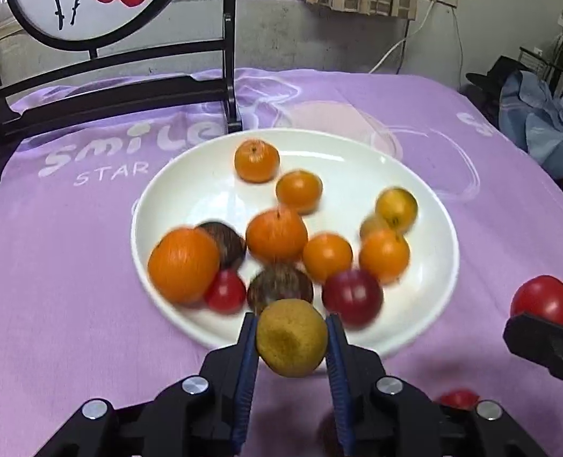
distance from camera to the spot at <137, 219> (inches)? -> Roughly 9.1in from the viewpoint.
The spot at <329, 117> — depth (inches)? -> Approximately 15.9in.
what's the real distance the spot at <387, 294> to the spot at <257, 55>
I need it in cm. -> That's roughly 94.8cm.
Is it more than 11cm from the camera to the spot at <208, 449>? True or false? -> False
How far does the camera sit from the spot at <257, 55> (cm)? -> The camera is 94.8cm from the spot at <257, 55>.
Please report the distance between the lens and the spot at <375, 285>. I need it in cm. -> Looks like 19.3cm.
